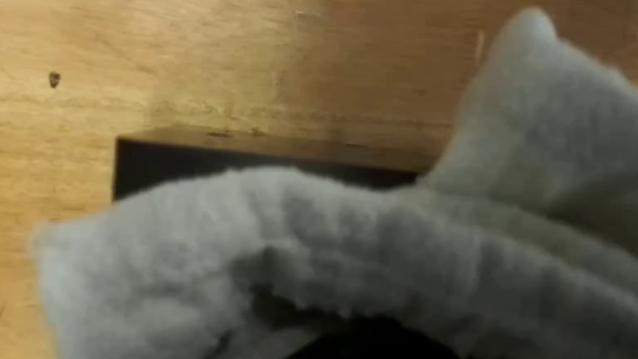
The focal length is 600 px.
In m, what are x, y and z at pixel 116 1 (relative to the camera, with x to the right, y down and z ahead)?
(-0.079, -0.069, 0.242)

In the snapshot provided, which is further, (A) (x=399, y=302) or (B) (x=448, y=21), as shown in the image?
(B) (x=448, y=21)

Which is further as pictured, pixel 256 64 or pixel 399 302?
pixel 256 64

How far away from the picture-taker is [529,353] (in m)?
0.10

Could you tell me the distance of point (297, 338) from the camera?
4.27 inches

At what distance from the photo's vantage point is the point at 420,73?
0.26 m

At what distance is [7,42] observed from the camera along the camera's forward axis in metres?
0.24

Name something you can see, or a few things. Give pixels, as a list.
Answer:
- towel (361, 249)

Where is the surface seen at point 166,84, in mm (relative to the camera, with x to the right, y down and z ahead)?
(-61, -38, 247)

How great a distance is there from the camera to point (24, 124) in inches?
9.55

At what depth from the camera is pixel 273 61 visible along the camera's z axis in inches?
9.84

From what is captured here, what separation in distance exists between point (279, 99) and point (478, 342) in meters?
0.17

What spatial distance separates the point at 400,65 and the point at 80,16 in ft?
0.42

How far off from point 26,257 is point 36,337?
0.114 feet

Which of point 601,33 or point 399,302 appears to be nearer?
point 399,302

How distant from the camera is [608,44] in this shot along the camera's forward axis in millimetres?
264

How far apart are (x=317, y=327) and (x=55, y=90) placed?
0.592 ft

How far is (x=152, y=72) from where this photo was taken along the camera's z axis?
0.25 metres
